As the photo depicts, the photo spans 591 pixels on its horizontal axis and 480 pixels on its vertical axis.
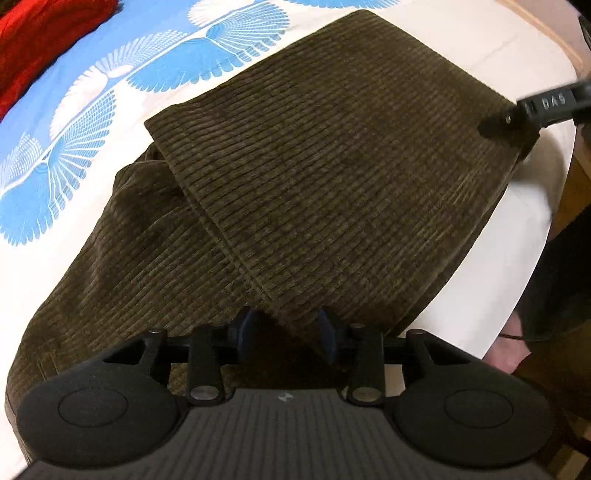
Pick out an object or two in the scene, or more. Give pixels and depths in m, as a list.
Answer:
- pants [332,158]: 0.175 m

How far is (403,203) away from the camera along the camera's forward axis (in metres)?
0.161

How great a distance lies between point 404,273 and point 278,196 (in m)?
0.087

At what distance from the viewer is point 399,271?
0.150 meters

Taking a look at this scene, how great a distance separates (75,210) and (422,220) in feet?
0.993

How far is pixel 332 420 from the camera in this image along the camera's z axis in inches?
2.03

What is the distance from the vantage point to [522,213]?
17.1 centimetres

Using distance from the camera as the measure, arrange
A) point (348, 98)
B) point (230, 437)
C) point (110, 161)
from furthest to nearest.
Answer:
point (110, 161)
point (348, 98)
point (230, 437)

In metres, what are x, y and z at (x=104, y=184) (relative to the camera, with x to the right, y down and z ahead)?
(-0.179, -0.063, 0.217)

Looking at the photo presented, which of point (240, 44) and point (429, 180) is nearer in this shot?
point (429, 180)

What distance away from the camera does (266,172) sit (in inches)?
6.67

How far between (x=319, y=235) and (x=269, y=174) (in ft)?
0.168

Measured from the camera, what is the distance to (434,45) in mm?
228

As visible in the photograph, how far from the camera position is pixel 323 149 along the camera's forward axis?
17.8cm

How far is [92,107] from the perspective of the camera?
0.267m

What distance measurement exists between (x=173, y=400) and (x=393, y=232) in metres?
0.142

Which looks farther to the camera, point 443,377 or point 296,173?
point 296,173

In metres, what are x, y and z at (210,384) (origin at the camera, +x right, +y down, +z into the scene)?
(-0.021, 0.036, 0.064)
